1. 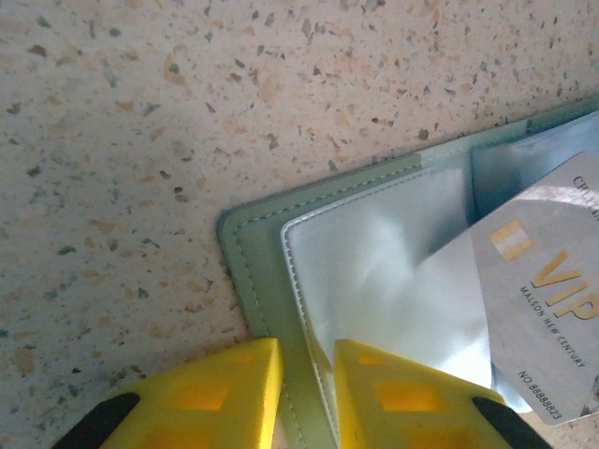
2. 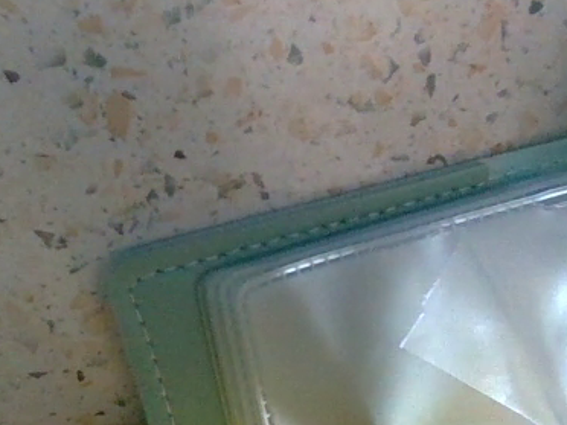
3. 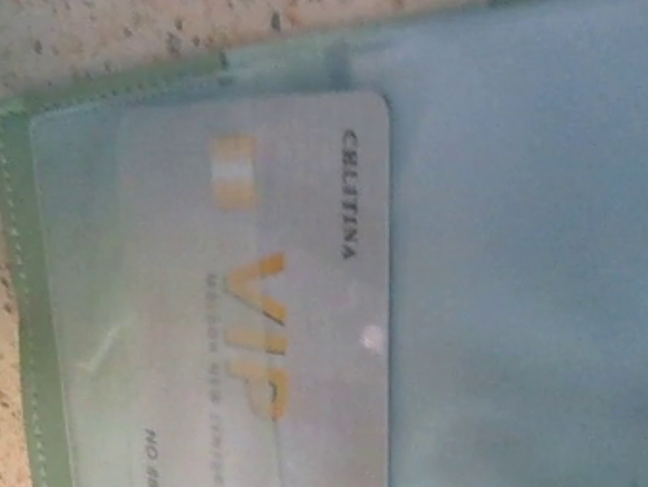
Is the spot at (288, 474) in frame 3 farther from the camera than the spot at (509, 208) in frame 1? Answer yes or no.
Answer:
Yes.
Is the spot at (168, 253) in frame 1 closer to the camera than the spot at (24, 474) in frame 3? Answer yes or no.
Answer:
Yes.
